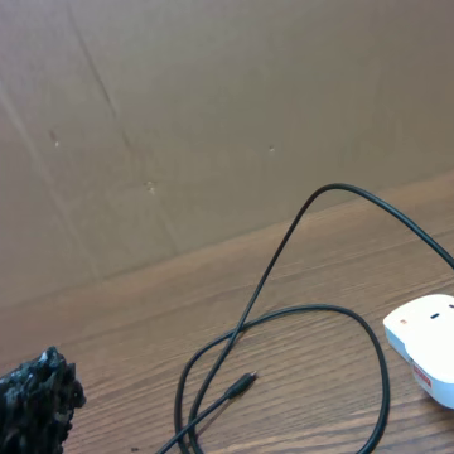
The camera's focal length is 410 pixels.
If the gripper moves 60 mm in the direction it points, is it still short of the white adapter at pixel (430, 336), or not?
Yes.
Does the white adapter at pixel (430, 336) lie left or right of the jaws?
Right.
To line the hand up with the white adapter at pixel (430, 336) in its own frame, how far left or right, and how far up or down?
Right: 101 mm, then down: 112 mm.
